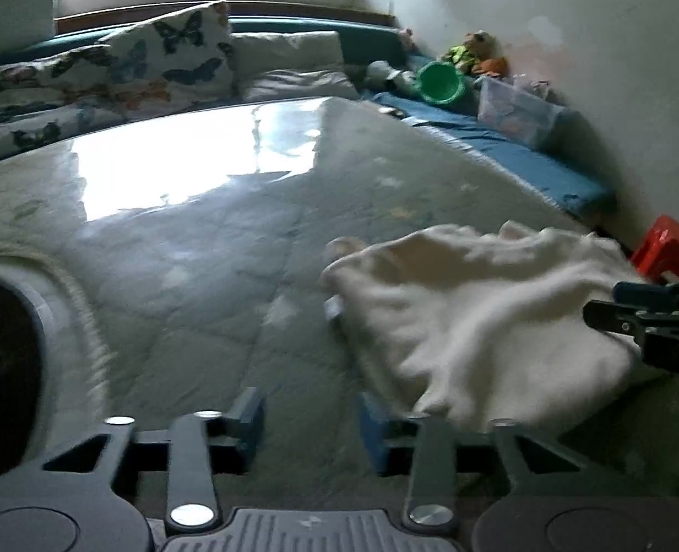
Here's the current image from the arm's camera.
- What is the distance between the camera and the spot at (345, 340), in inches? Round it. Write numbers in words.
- Nine inches.
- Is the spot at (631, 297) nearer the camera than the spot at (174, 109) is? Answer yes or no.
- Yes.
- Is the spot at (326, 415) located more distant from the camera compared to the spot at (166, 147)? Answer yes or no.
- No.
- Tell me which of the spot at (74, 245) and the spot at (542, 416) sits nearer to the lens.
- The spot at (542, 416).
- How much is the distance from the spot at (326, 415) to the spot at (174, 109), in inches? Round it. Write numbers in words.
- Sixty-four inches.
